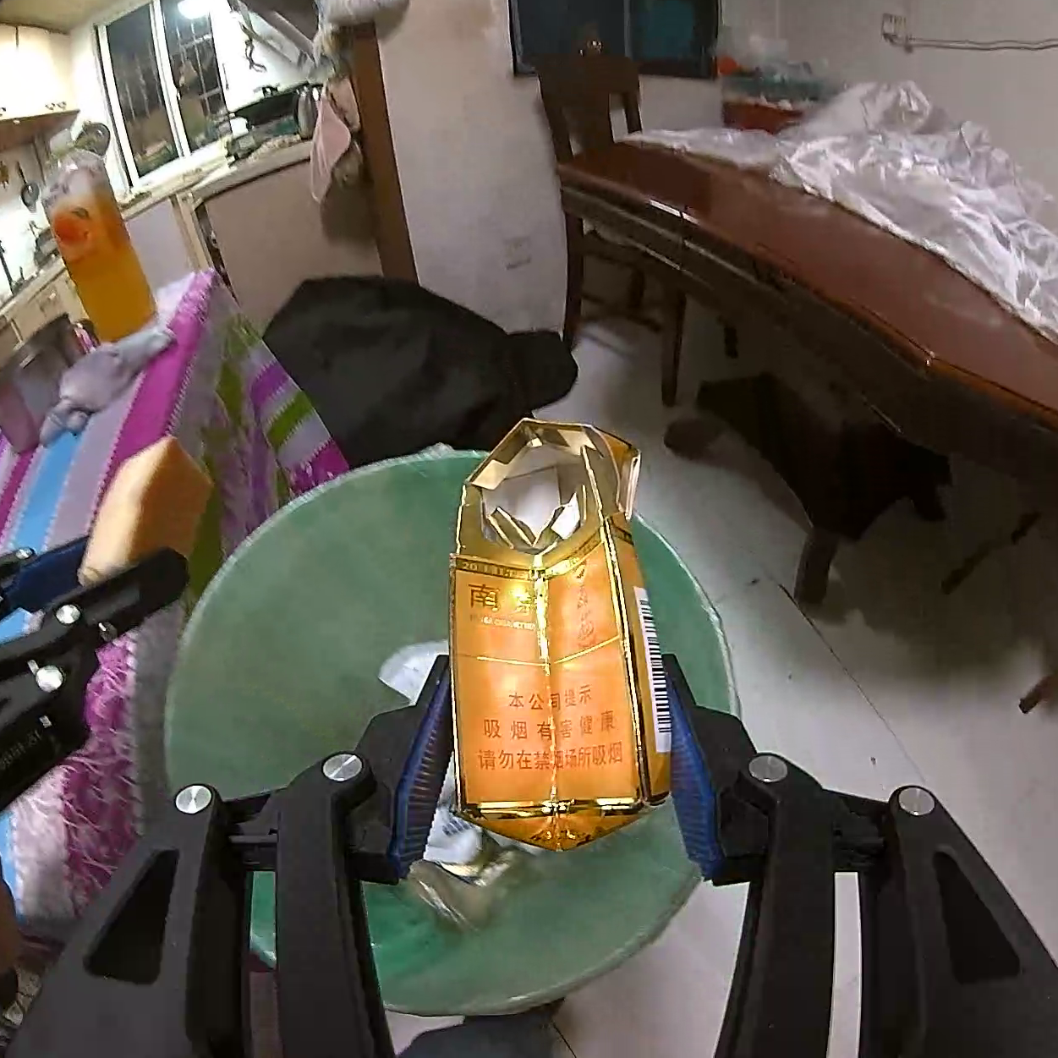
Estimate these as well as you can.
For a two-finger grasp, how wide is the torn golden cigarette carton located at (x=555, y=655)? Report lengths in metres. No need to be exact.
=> 0.04
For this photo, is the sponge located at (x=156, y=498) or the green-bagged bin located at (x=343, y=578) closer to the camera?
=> sponge
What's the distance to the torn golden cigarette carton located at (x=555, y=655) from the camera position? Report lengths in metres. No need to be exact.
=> 0.11
